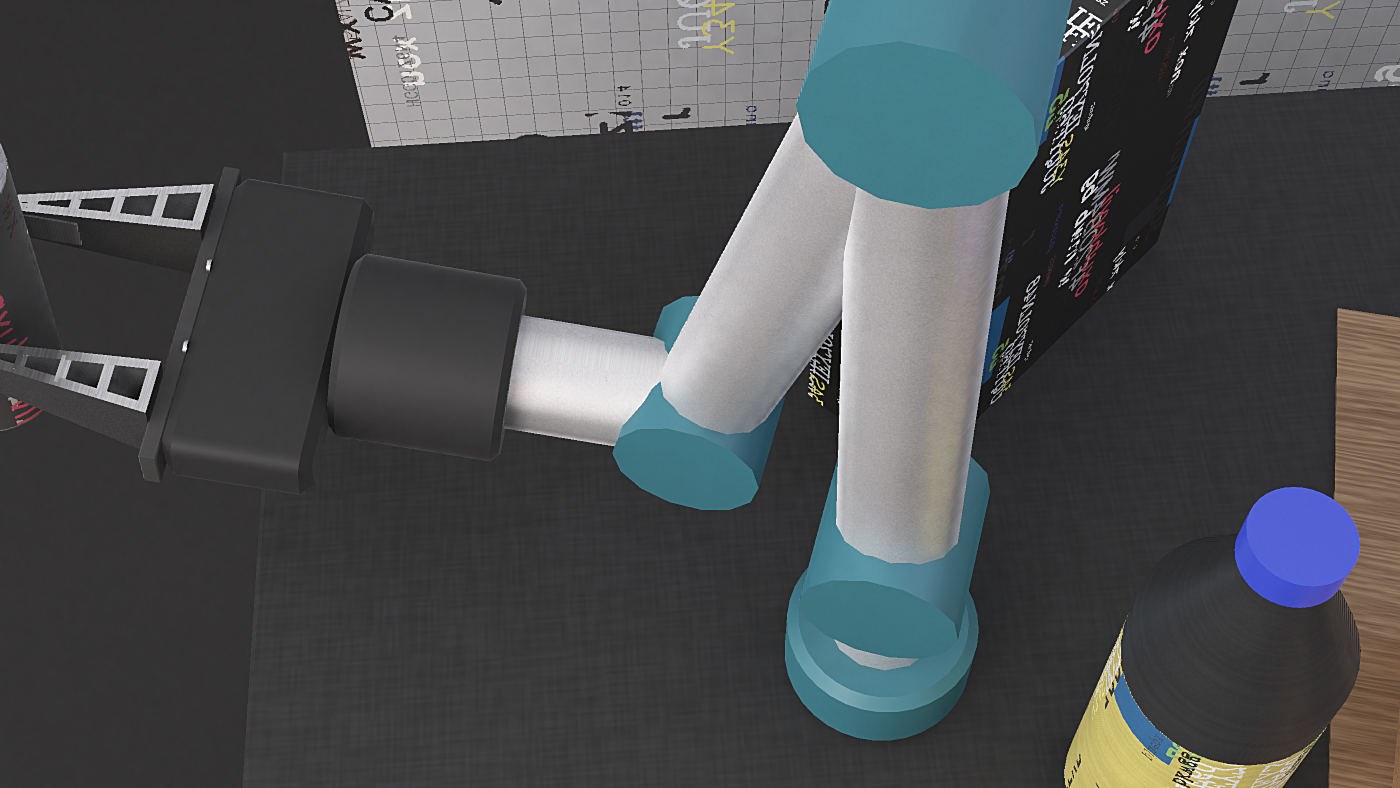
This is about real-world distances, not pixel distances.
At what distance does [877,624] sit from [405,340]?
184 millimetres

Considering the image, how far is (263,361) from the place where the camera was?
0.628m

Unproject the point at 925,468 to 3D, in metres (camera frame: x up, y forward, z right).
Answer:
(-0.022, 0.536, 0.066)

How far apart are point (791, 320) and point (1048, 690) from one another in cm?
23.3

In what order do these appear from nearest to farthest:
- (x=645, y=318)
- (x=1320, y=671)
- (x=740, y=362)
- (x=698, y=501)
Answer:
(x=1320, y=671) → (x=740, y=362) → (x=698, y=501) → (x=645, y=318)

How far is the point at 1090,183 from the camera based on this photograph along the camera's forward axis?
2.204 feet

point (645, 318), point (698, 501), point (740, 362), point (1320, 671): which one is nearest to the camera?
point (1320, 671)

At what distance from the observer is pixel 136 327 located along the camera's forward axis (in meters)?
1.807

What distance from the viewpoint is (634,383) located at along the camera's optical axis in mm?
638

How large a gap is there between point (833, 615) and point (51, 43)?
5.429 ft

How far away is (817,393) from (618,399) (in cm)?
13.7

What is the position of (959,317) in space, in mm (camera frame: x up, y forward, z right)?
(20, 474, 67)

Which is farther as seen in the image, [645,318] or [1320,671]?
[645,318]

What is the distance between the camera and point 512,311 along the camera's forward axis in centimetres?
62.9

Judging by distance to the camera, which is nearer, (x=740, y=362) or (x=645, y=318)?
(x=740, y=362)

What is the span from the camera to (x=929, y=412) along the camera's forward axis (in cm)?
51.0

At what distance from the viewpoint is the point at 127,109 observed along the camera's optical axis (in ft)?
6.421

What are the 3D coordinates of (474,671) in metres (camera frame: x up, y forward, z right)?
(-0.105, 0.694, -0.085)

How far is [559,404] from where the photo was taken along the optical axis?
638 millimetres

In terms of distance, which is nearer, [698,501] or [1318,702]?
[1318,702]

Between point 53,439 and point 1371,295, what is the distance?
131.6 cm

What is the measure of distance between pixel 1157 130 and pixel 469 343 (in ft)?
0.902

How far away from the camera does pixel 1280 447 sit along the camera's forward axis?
74.3 cm
